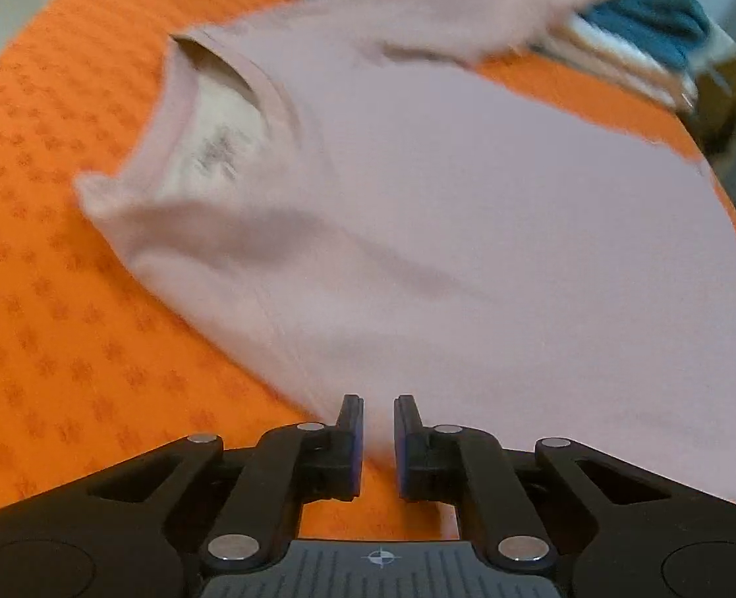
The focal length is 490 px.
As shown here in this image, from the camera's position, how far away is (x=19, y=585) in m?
0.04

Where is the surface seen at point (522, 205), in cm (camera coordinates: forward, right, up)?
(32.6, 10.6, 6.4)

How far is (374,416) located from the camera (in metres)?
0.21

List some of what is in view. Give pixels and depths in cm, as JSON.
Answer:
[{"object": "pink long-sleeved shirt", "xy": [454, 224], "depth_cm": 29.5}]

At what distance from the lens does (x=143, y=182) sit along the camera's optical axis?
24.8 centimetres

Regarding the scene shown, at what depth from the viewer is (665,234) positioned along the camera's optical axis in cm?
37.0

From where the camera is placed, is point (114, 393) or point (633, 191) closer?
point (114, 393)

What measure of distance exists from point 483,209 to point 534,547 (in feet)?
0.90

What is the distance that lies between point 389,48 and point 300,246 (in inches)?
9.46

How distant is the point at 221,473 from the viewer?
0.09 meters

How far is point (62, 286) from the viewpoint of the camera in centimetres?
20.7

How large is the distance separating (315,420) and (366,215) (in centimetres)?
12.5

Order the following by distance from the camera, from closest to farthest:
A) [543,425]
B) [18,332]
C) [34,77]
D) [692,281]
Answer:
[18,332] < [543,425] < [34,77] < [692,281]

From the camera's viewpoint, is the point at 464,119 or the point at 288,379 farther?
the point at 464,119

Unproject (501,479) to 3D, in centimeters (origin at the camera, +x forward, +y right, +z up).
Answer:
(8.0, 2.3, -3.2)

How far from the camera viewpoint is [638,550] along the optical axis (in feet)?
0.18

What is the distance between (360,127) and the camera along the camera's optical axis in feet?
1.06

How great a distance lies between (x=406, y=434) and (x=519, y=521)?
0.05 m
